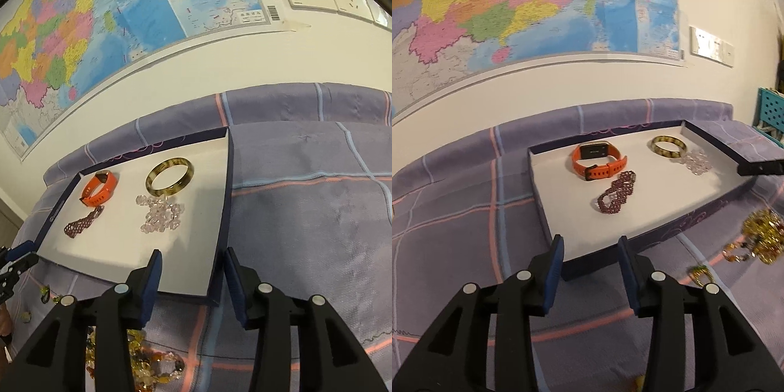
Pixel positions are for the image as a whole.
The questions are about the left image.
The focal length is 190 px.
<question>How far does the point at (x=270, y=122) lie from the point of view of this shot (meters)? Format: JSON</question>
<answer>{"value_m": 0.23}</answer>
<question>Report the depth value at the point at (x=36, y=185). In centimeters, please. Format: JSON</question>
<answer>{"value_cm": 62}</answer>
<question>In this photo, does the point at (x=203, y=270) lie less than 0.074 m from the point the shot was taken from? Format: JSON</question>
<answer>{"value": false}</answer>
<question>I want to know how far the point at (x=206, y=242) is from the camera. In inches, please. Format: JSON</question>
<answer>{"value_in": 6}</answer>
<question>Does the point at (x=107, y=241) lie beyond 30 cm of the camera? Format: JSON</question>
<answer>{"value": false}</answer>
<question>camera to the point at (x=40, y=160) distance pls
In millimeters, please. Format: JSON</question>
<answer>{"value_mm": 489}</answer>
